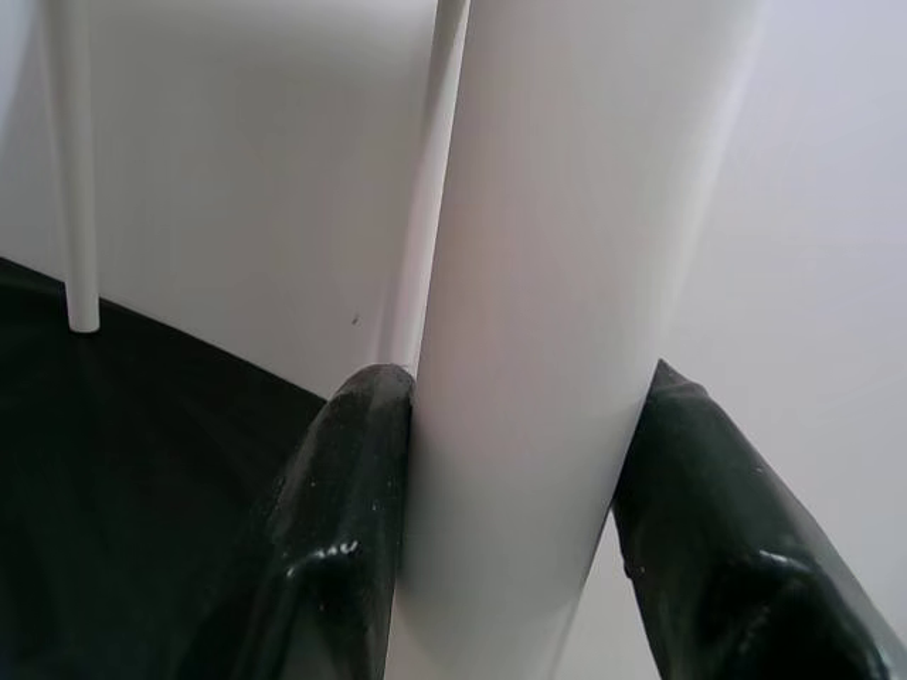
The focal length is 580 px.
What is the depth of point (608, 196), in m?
0.064
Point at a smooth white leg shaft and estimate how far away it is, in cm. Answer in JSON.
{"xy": [593, 121], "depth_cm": 6.2}
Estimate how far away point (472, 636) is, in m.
0.082
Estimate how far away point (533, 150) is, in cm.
6.5
